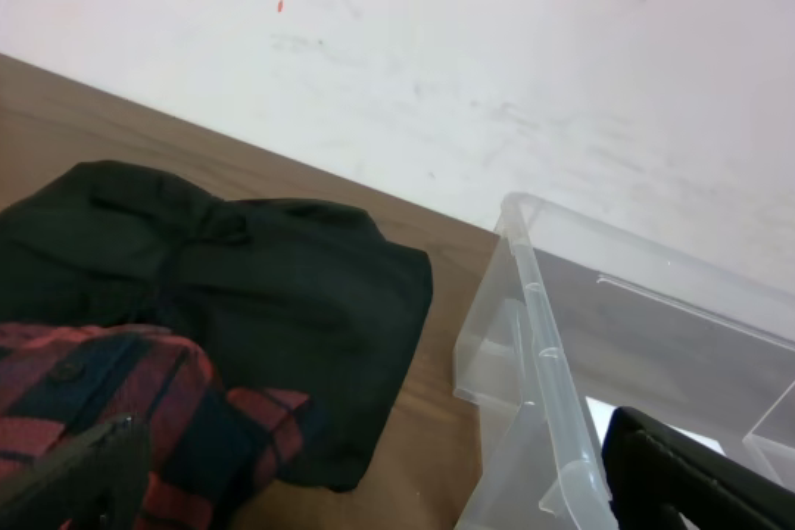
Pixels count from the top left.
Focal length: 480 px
### The container located at (610, 324) sits toward which compass direction, west or east, if this photo was taken with the camera level and looking south?
west

### If this photo were rotated 180 degrees, which side would the red plaid shirt located at (5, 387) be on, left or right?
right

